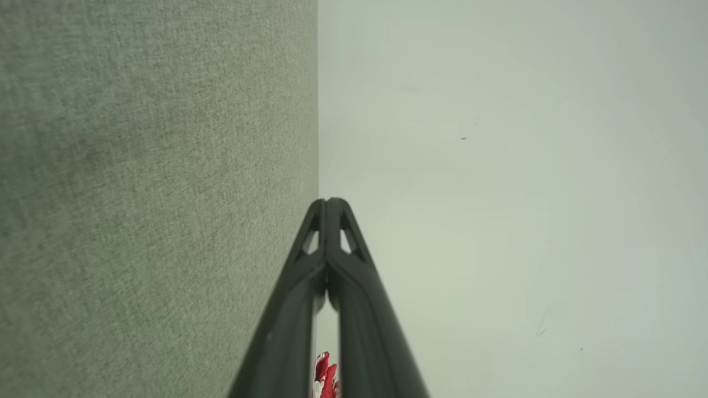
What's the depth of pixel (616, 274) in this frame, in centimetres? 42.8 centimetres
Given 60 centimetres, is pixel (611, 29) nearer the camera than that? Yep
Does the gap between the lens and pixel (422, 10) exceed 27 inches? Nope
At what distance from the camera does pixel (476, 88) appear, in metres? 0.390 metres
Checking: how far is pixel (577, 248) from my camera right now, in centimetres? 41.2 centimetres
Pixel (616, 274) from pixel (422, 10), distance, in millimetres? 379 millimetres
